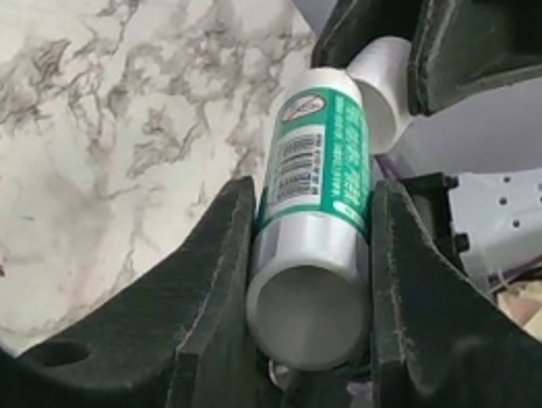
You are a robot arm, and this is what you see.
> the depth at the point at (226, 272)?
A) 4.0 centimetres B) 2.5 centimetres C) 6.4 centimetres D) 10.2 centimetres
D
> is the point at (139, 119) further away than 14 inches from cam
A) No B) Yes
B
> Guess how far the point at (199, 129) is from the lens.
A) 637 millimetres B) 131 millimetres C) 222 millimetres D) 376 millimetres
A
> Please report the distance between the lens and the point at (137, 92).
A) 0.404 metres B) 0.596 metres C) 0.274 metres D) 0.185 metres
B
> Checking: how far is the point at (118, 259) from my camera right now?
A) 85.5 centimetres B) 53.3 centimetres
B
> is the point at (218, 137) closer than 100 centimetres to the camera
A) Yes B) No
A
